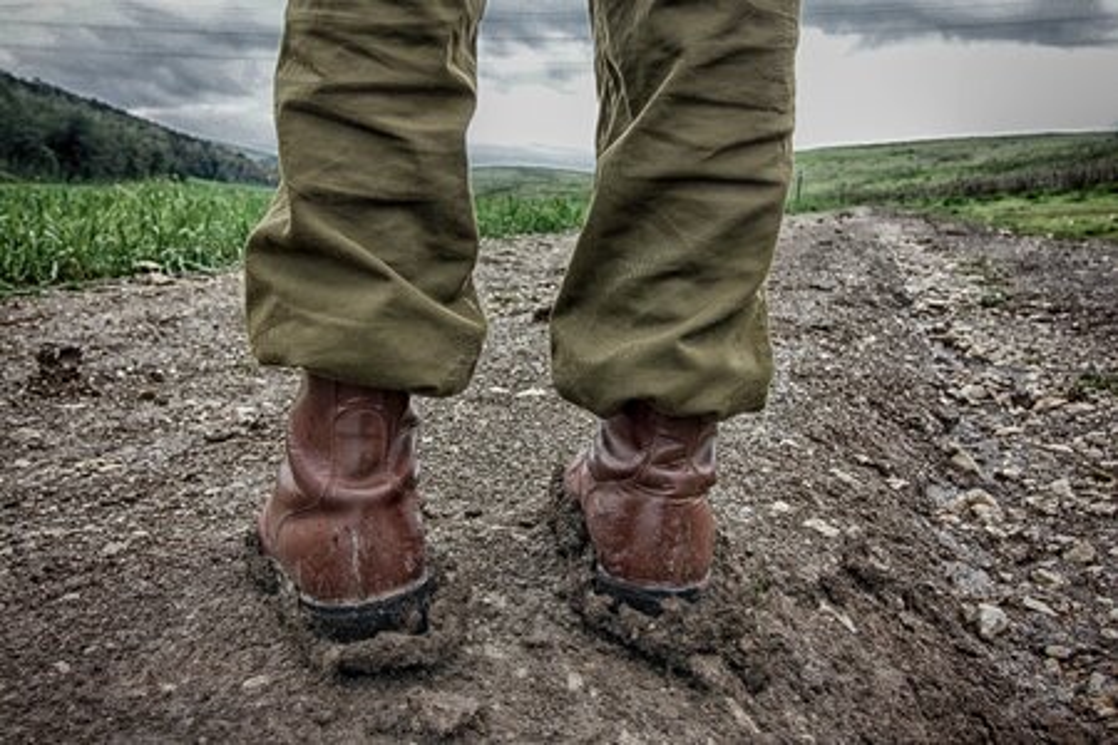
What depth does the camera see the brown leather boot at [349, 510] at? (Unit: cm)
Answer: Roughly 89.7 centimetres.
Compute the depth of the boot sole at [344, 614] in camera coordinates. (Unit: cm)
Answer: Roughly 90.1 centimetres.
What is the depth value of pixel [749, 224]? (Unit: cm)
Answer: Roughly 92.1 centimetres.
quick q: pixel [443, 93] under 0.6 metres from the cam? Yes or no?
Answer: No.
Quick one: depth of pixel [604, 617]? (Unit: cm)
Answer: Roughly 95.1 centimetres.
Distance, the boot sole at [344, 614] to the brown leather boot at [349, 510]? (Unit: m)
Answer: Roughly 0.059 metres.
